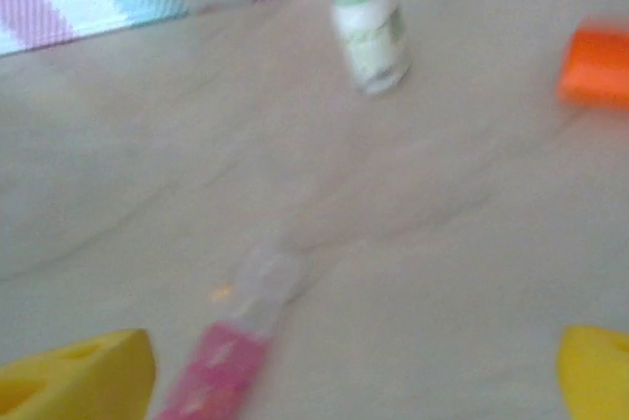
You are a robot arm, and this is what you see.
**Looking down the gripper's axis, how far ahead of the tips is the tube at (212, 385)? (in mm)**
114mm.

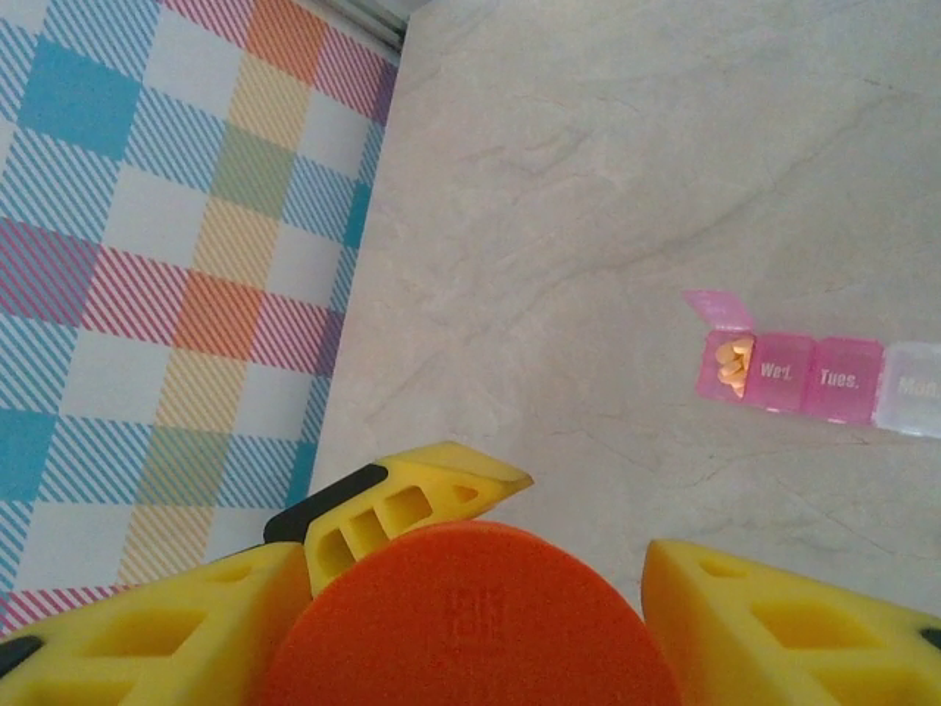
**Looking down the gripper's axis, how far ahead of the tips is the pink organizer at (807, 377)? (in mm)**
183mm.

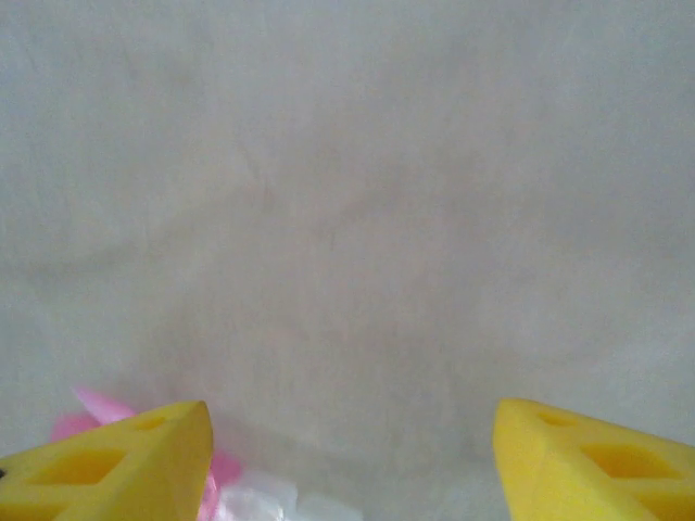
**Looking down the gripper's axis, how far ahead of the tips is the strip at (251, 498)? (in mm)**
42mm.

